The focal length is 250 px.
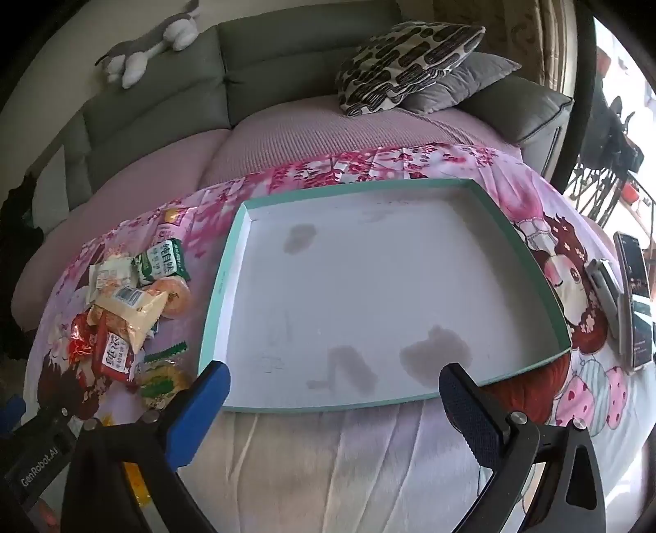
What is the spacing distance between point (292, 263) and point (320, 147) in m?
0.298

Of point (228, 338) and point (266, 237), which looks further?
point (266, 237)

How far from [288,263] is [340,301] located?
0.072 m

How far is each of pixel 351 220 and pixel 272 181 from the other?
0.544ft

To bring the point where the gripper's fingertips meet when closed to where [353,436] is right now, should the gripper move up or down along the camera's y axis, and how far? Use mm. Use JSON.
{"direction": "down", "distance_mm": 65}

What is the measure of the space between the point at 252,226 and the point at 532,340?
32.5cm

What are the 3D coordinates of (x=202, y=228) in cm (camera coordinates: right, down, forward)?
(-18.6, -8.6, 31.8)

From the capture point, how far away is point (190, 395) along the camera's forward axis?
7.5 cm

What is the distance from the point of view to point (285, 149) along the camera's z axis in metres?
0.438

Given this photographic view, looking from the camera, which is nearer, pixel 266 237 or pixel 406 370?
pixel 406 370

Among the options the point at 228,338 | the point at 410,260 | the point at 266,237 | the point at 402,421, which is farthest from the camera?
the point at 266,237

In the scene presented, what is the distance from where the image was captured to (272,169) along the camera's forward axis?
1.276 feet

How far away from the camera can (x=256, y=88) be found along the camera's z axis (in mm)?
685

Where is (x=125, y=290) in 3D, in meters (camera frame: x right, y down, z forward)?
(-0.213, 0.001, 0.195)

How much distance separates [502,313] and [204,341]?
0.836 feet

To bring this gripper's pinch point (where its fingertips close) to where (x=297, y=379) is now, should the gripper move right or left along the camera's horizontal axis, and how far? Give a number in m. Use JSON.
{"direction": "left", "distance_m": 0.028}

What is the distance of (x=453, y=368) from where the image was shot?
92 millimetres

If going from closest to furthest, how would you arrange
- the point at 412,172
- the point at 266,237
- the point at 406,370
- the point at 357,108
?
the point at 406,370
the point at 266,237
the point at 412,172
the point at 357,108

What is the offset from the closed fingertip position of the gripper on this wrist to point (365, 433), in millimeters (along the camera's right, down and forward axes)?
(21, 63, 23)

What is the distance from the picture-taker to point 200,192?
39.1 cm

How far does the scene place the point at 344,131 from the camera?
1.464 feet

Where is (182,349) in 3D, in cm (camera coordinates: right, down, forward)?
(-14.4, 5.7, 20.6)

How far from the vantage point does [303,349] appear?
197mm

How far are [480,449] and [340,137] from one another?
0.516 meters

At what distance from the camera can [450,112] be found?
474 millimetres

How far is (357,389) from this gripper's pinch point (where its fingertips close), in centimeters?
5.8

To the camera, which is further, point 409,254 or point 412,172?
point 412,172
